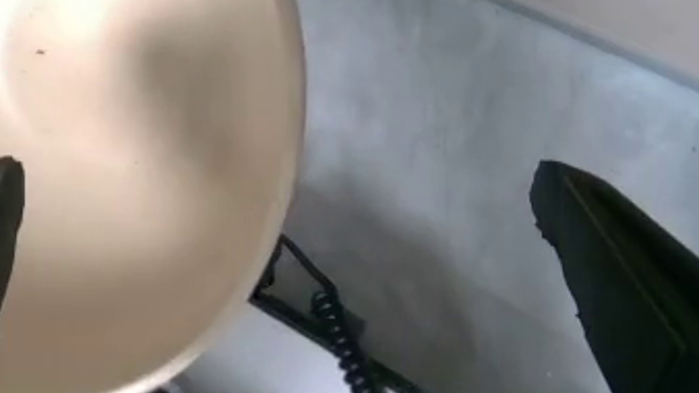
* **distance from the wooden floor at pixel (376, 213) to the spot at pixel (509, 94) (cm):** no wooden floor in view
* **farther target (the spot at pixel (131, 205), the spot at pixel (631, 131)):** spot at pixel (631, 131)
* **grey floor position in the image:** (443, 298)
* **lens-to-spot at pixel (549, 36) distance (cm):** 72
